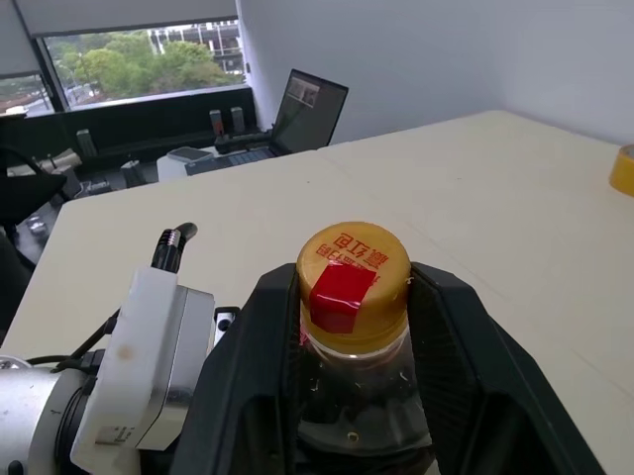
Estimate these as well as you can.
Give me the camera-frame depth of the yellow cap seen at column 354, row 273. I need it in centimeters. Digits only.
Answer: 8.9
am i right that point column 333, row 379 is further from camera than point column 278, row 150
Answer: no
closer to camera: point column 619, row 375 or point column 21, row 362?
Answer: point column 21, row 362
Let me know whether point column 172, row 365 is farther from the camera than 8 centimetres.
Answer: yes
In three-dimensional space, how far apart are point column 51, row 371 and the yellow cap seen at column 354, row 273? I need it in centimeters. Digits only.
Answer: 12.8
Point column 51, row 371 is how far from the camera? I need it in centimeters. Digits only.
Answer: 14.5
